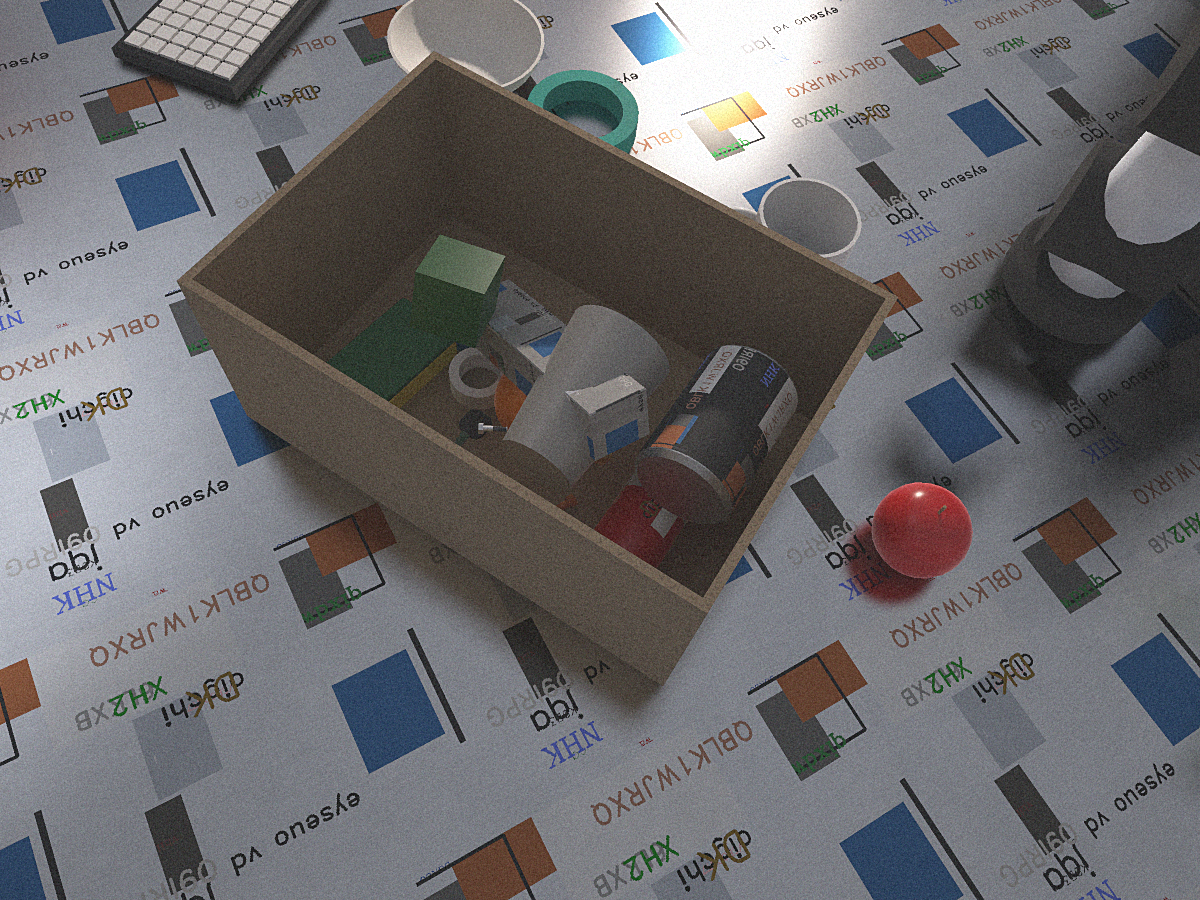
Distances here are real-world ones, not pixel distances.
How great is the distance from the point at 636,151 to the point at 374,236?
0.285m

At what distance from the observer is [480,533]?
61.7cm

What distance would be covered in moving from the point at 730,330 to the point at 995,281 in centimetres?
29.1

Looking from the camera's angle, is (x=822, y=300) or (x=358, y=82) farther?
(x=358, y=82)

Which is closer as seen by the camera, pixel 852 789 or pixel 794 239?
pixel 852 789

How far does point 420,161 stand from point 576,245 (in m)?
0.140

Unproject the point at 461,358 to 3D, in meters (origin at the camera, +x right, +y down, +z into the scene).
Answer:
(-0.110, -0.072, 0.732)

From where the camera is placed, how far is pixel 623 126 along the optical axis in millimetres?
864

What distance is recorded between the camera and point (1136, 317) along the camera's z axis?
0.796 metres

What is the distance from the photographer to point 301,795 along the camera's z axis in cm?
60.0

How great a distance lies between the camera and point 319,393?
0.583 metres

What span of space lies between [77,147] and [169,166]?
85 millimetres

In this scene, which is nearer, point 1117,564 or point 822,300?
point 822,300

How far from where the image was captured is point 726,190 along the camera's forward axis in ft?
2.854

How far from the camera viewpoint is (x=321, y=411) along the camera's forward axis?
60.8cm

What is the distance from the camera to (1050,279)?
2.645 ft

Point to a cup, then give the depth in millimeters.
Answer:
(574, 367), 593 millimeters

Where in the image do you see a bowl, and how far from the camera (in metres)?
(469, 37), 0.927 metres

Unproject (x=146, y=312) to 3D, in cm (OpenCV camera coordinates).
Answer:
(-37.1, -11.3, 75.7)
